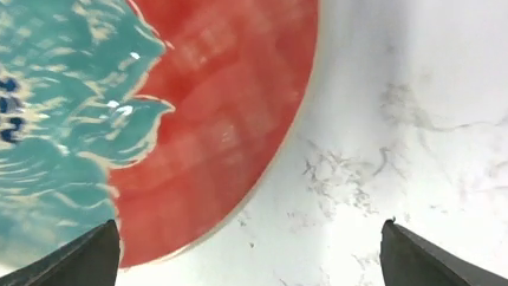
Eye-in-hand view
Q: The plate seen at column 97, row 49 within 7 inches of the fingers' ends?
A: yes
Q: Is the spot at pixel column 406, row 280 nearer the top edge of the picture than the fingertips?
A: no
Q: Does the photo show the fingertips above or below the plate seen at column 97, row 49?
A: below
